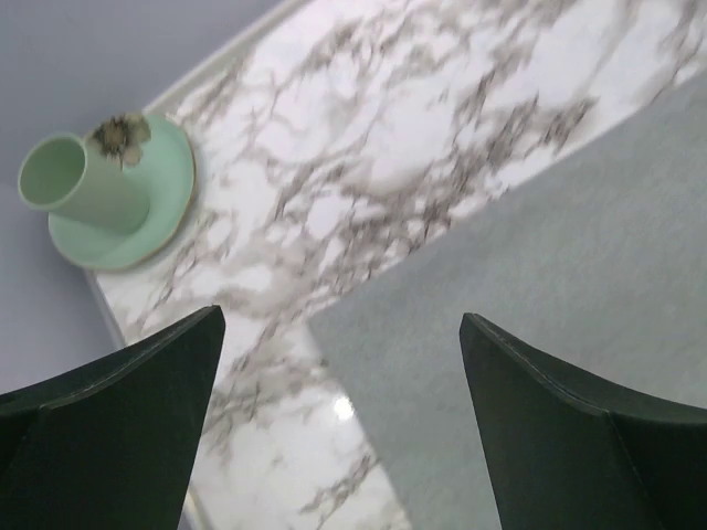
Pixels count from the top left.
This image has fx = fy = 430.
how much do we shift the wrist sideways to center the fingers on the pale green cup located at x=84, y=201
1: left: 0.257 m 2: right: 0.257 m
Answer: 1
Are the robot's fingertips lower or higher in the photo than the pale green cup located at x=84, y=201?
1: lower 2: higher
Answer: 1
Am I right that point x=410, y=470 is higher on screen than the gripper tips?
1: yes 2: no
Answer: 2
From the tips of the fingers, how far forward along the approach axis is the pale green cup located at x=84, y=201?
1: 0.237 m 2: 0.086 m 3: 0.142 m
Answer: 1
